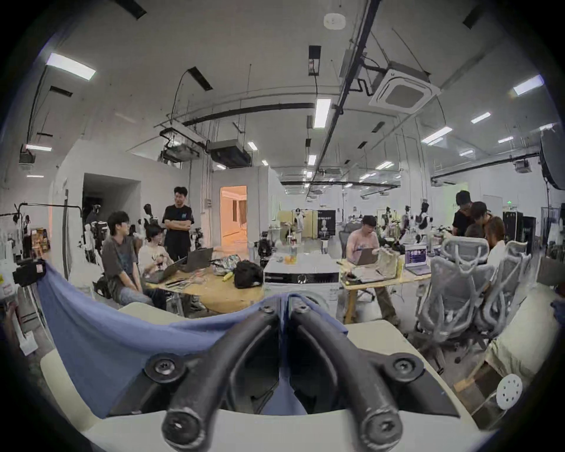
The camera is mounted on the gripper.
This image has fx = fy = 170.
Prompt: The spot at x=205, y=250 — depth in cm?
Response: 150

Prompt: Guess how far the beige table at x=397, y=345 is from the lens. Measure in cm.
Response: 62

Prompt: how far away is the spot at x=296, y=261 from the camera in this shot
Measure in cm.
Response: 142

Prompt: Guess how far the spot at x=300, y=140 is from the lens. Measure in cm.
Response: 774

